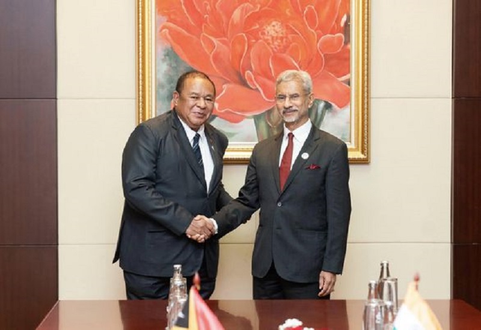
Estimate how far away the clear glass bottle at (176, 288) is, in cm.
251.2
